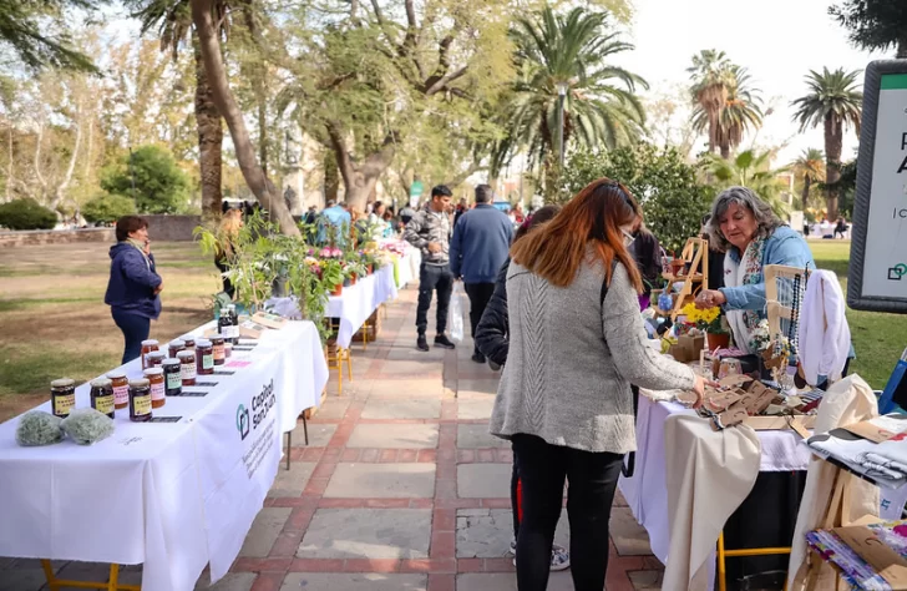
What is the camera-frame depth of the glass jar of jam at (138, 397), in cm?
280.5
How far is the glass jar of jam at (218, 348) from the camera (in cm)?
369.6
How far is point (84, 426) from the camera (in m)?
2.547
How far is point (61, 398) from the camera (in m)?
2.725
